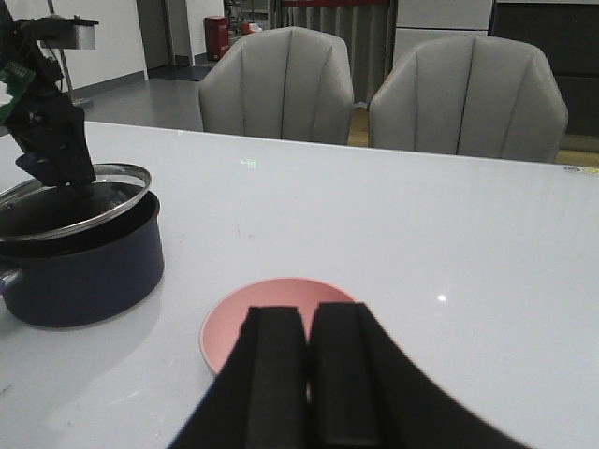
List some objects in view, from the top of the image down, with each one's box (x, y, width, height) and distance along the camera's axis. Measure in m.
1. gray chair: [198, 27, 155, 117]; 1.413 m
2. gray chair: [370, 36, 197, 126]; 1.227 m
3. pink plate: [199, 278, 156, 95]; 0.385 m

